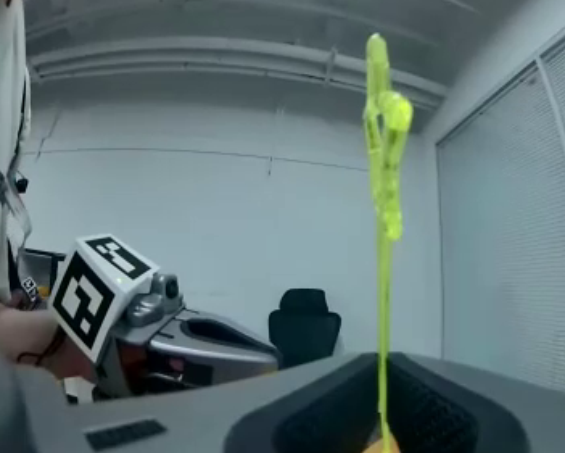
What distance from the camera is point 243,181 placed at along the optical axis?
77.51 inches

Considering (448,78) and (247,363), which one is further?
(448,78)

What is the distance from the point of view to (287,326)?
1620 mm

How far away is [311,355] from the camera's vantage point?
58.33 inches

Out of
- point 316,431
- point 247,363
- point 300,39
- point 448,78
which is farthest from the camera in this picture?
point 300,39

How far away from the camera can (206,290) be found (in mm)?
1827

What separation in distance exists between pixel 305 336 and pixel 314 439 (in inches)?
64.12

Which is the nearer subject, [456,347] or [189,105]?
[456,347]

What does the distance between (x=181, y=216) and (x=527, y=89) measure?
7.932ft

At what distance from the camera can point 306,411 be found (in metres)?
0.07

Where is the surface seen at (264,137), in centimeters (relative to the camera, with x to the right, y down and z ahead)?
(-17.0, -72.3, 203.5)

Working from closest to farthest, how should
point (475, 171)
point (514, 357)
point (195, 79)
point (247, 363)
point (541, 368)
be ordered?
point (247, 363)
point (541, 368)
point (514, 357)
point (475, 171)
point (195, 79)

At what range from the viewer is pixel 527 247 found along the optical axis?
2.486ft

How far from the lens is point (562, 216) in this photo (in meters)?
0.56

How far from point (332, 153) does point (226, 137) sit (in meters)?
0.89

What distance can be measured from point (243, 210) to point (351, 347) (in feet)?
4.27

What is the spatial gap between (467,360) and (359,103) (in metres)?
2.31

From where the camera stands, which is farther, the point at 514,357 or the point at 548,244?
the point at 514,357

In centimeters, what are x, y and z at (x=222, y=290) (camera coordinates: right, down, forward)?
(-44.1, 45.4, 181.7)

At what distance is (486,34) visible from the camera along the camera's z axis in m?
1.01

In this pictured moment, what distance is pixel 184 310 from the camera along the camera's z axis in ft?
0.87

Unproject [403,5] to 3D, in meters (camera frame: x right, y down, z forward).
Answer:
(0.878, -2.029, 1.570)

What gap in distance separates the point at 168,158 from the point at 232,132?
22.00 inches
